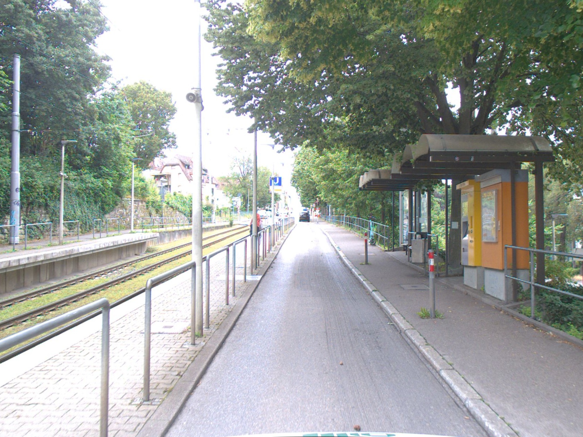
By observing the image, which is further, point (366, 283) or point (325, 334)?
point (366, 283)

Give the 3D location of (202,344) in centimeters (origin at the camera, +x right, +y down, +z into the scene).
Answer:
(-101, 136, 672)

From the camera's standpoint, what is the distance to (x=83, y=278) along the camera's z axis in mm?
22092

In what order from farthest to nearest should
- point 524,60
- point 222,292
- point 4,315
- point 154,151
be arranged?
point 154,151 → point 4,315 → point 222,292 → point 524,60

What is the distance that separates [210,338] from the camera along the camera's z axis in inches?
276

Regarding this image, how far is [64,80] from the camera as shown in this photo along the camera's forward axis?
32.0 m

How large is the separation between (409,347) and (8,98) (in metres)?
26.4

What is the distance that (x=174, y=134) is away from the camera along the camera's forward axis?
2634 inches

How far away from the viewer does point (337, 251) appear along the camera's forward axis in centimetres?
2365

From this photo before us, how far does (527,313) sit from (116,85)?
37108 millimetres

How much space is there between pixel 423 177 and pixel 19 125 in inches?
810

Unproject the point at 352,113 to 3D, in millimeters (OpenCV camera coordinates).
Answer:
(2121, -3494, 20453)

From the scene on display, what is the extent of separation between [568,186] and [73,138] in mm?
23352

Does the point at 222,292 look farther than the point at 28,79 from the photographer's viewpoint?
No

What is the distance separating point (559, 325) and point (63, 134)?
2579 cm

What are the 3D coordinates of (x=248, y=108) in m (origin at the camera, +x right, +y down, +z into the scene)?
(-1.06, -2.57, 14.46)

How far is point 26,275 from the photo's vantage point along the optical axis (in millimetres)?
20688

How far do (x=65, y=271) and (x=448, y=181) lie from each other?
16432mm

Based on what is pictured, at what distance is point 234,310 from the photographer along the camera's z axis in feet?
30.3

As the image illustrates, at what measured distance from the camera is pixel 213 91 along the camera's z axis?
14303mm

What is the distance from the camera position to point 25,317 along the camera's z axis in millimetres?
14489

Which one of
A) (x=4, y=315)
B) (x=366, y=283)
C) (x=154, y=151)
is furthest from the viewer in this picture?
(x=154, y=151)

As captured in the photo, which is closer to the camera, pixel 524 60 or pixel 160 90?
pixel 524 60
